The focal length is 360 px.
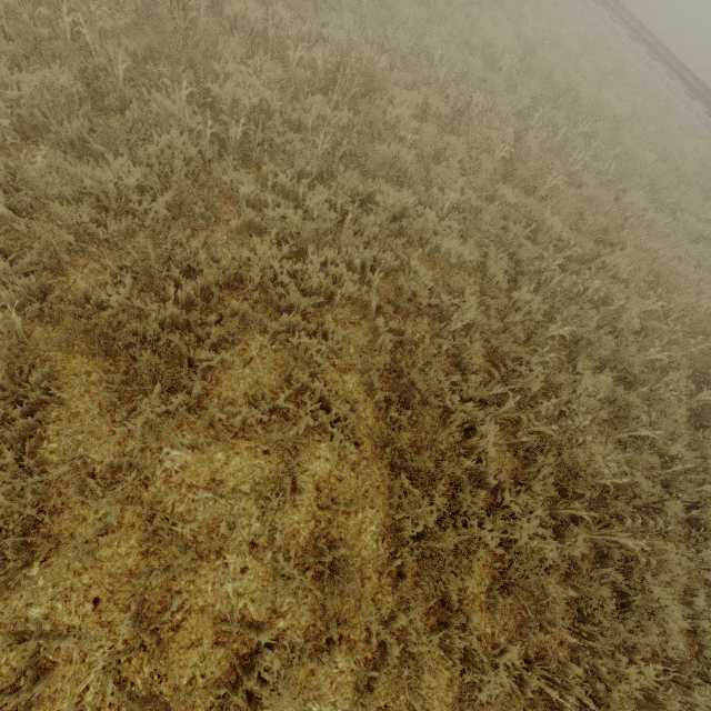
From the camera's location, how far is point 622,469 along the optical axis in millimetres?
4254

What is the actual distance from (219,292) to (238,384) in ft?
3.39

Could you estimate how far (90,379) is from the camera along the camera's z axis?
3318 millimetres

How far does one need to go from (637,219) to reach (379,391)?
7972 millimetres

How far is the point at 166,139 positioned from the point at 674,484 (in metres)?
8.19

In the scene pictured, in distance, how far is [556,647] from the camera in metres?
3.78

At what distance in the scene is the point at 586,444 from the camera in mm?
4512

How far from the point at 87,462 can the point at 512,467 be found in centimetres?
458

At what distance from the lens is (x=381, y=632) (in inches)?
122

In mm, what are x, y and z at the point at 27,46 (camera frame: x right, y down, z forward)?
(-3993, -3763, 4324)

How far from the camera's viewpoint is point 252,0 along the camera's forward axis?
5.81m

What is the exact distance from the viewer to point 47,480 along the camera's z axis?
2.89 meters

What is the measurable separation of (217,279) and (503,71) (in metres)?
9.29

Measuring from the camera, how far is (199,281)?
147 inches

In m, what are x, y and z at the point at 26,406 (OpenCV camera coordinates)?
(-2.74, 0.42, 2.96)

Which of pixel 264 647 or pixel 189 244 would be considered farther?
pixel 189 244

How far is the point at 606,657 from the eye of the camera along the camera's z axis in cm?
359

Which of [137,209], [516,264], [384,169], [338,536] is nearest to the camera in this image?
[338,536]

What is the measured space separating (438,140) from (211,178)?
14.2 feet

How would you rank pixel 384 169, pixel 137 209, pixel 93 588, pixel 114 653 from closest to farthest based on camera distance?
1. pixel 114 653
2. pixel 93 588
3. pixel 137 209
4. pixel 384 169

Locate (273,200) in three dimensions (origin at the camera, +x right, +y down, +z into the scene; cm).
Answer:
(-107, -204, 467)

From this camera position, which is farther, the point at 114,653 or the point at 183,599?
the point at 183,599

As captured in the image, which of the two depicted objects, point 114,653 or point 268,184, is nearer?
point 114,653
